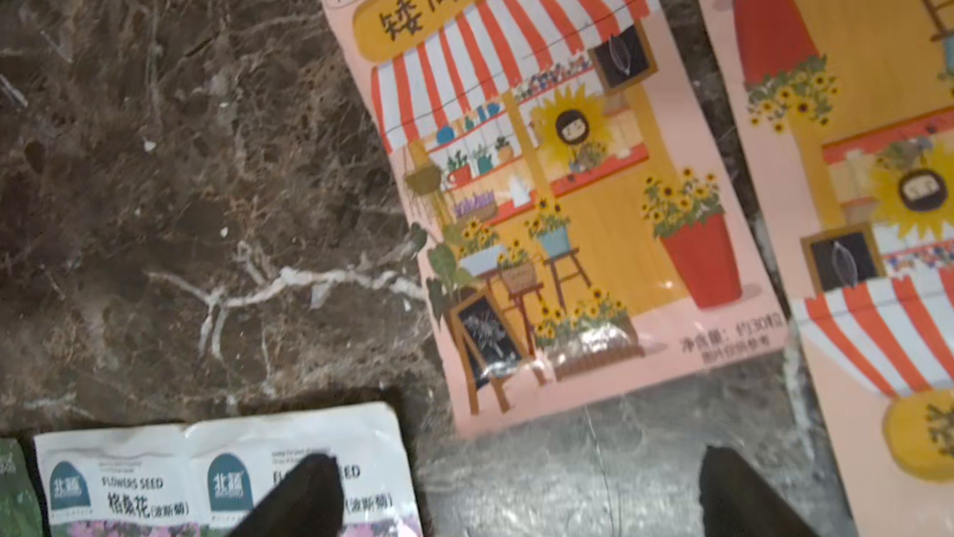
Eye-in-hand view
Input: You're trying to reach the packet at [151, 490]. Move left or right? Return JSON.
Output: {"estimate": "left"}
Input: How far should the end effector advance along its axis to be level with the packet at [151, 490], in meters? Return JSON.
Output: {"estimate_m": 0.086}
